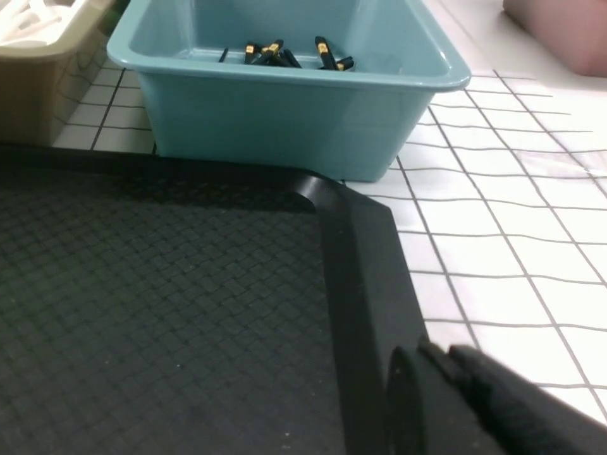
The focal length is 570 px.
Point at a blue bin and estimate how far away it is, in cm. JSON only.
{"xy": [289, 126], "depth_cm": 37.6}
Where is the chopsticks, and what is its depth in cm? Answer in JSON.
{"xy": [283, 55], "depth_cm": 54.9}
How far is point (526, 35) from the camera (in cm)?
70.3
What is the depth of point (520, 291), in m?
0.328
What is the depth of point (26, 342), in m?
0.286
